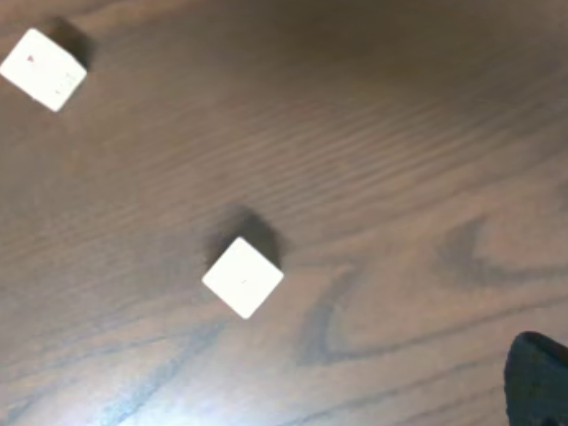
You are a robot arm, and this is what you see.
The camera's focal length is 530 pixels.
Prompt: To pick up the pale block seen at [241, 279], how wide is it across, in cm? Reply in plain English.
Response: About 3.1 cm across.

Prompt: depth from camera for the pale block seen at [241, 279]
[cm] Reply in plain English.
Response: About 27.0 cm.

